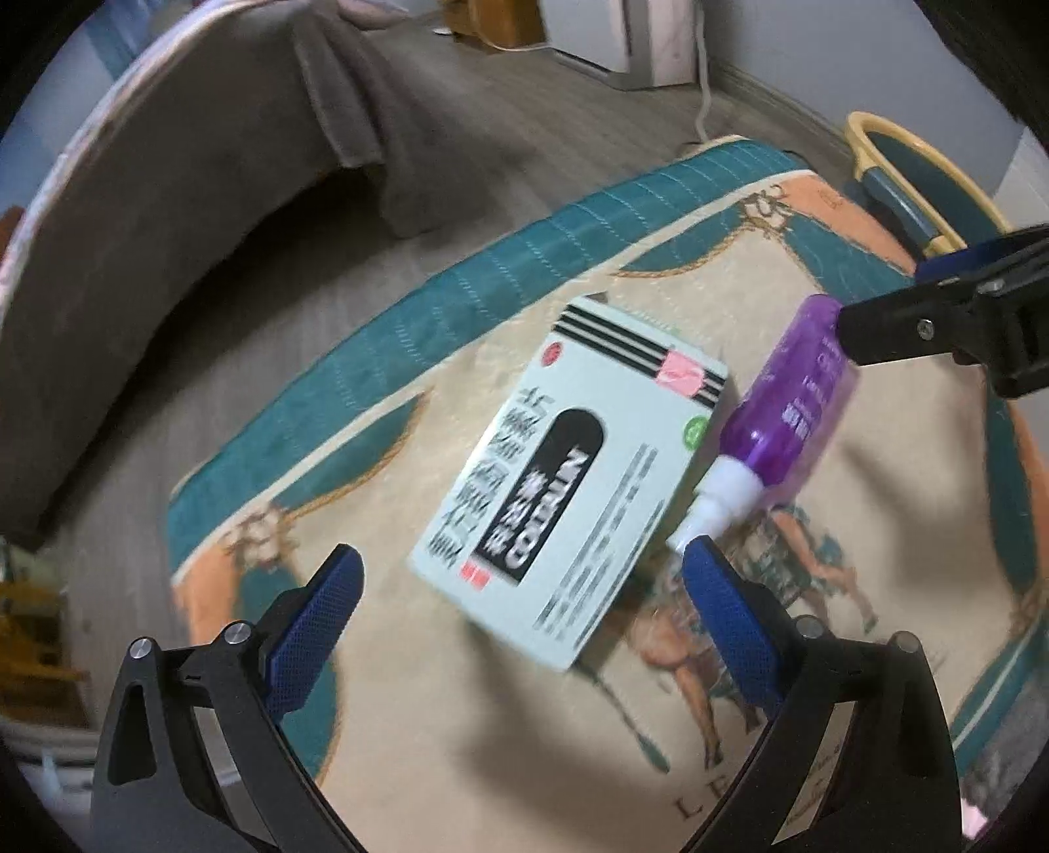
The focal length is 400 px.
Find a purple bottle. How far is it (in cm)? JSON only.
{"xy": [762, 439], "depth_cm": 12.3}
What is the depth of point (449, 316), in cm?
18.1
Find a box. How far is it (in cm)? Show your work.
Position in the image: (551, 510)
Endpoints: (488, 427), (655, 528)
Size in pixels = sqrt((655 - 488)^2 + (528 - 427)^2) = 195 px
Actual size: about 6.9 cm
Depth = focal length * actual size / size in pixels = 400 * 6.9 / 195 = 14.2 cm
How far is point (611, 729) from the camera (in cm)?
12.1
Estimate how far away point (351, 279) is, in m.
0.556
